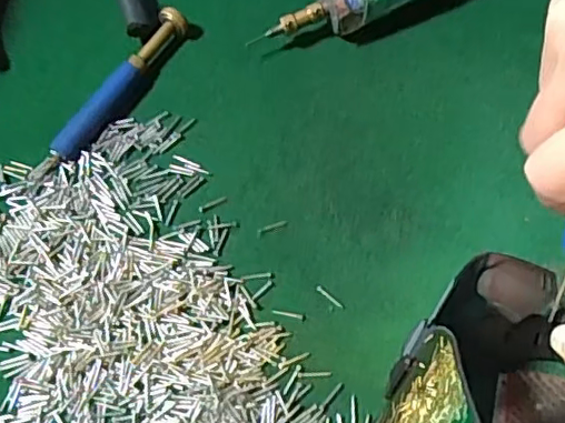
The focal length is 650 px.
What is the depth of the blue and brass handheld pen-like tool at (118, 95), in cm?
29.4
